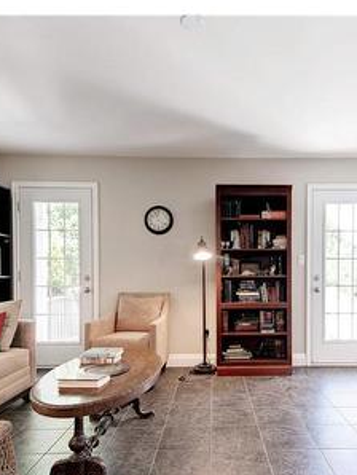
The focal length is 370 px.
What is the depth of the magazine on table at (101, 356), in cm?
230.1
